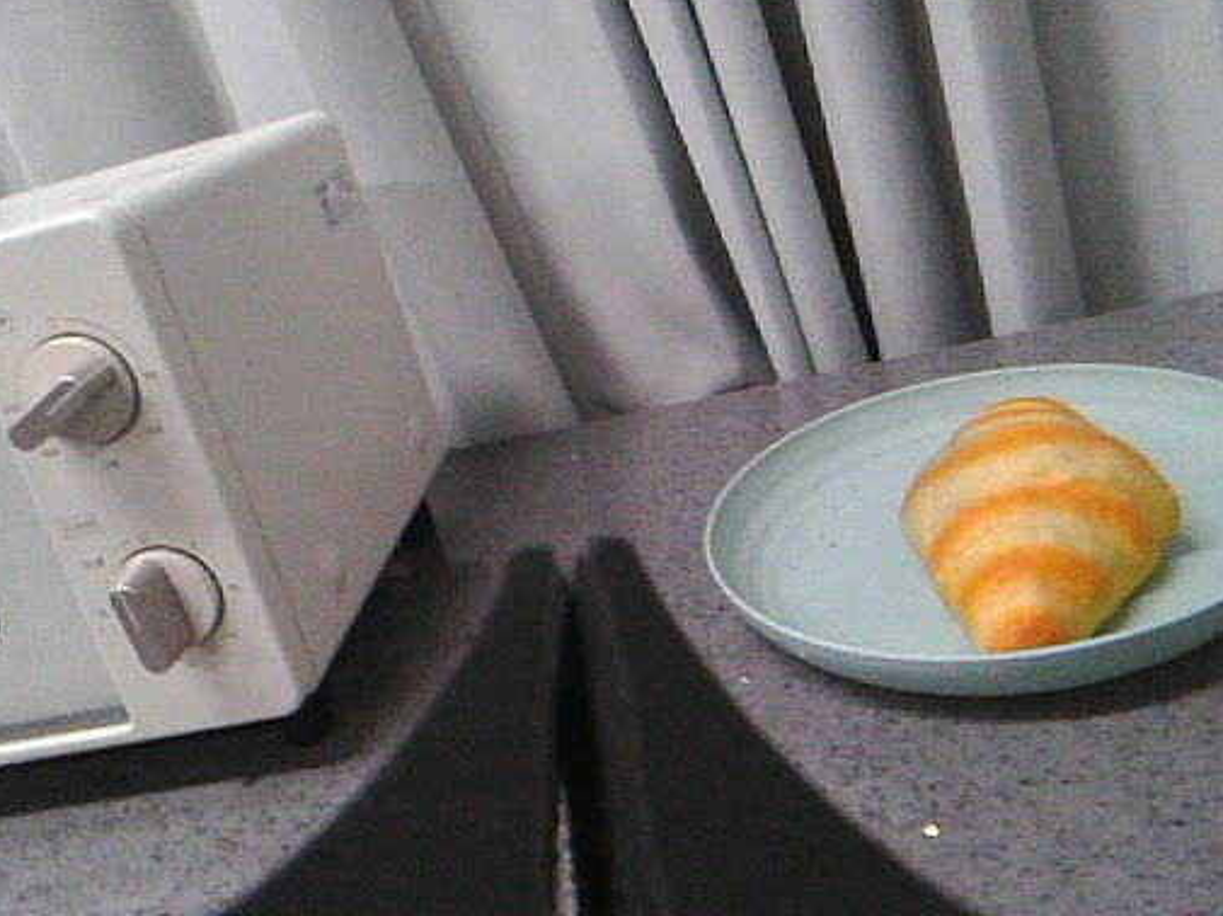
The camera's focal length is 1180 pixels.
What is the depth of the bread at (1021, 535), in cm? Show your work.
Physical span ~ 7.5 cm
Opposite edges: (954, 607), (1115, 436)
Span in pixels = sqrt((1115 - 954)**2 + (607 - 436)**2) = 235 px
Distance from the camera = focal length * physical span / span in pixels = 1180 * 7.5 / 235 = 37.7 cm
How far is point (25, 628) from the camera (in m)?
0.413
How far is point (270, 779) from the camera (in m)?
0.419
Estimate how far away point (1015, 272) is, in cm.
60.4
